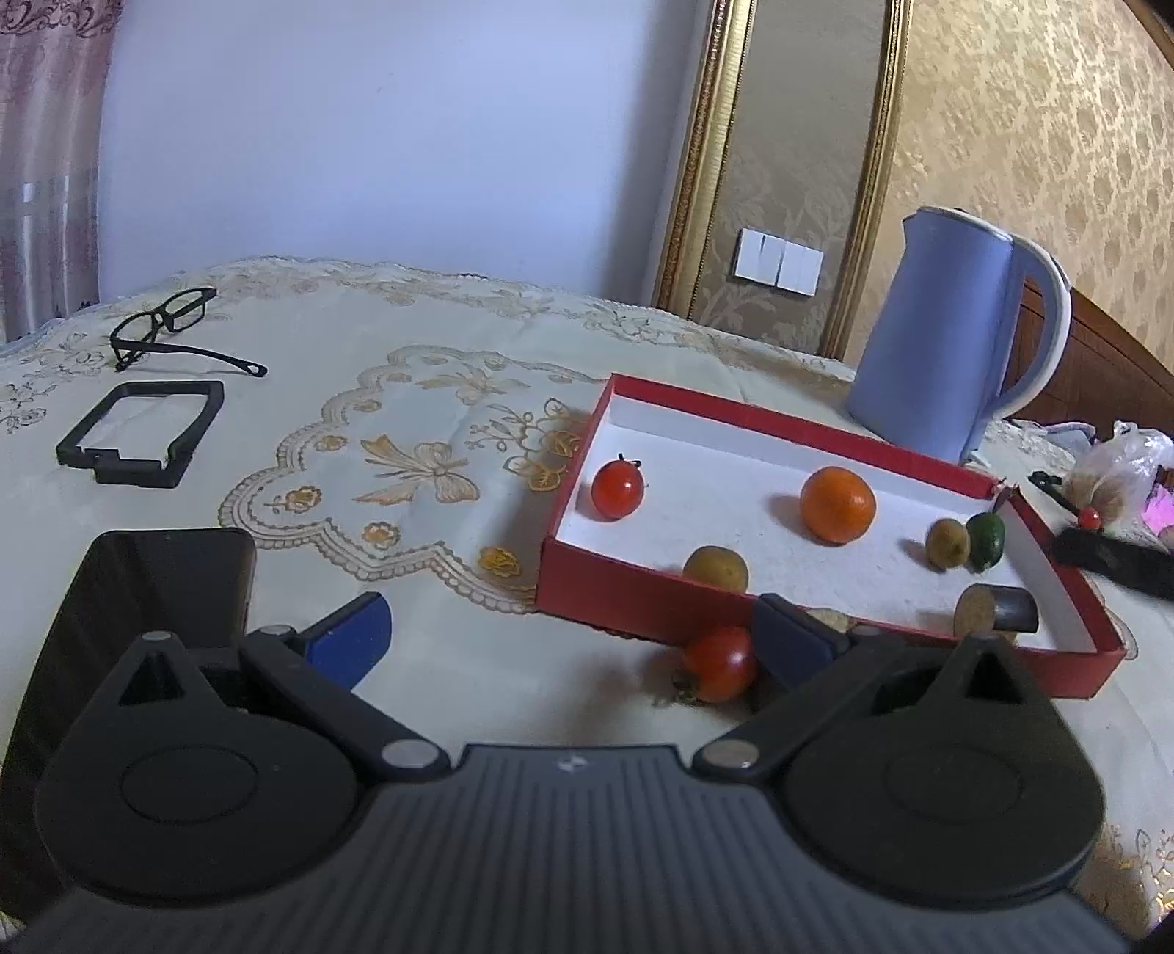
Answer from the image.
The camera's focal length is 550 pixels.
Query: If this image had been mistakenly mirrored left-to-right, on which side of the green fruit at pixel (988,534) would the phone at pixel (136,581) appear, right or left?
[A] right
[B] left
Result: [A] right
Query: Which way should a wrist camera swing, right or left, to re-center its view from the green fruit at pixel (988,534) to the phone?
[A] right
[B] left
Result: [B] left
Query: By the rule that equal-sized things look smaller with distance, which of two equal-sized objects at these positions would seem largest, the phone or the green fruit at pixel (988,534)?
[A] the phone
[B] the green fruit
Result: [A] the phone
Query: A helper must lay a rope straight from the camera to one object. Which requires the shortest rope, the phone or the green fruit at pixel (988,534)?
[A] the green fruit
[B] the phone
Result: [B] the phone
